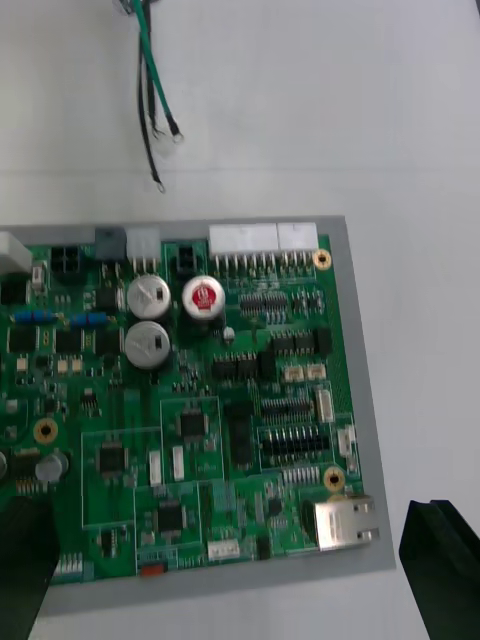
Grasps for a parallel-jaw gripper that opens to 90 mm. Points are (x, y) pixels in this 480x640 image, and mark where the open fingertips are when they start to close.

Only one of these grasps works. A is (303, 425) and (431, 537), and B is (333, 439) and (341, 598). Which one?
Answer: B

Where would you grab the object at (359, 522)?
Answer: [[331, 467], [343, 567]]

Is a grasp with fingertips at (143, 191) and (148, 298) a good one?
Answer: No

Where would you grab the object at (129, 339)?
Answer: [[150, 384], [151, 268]]

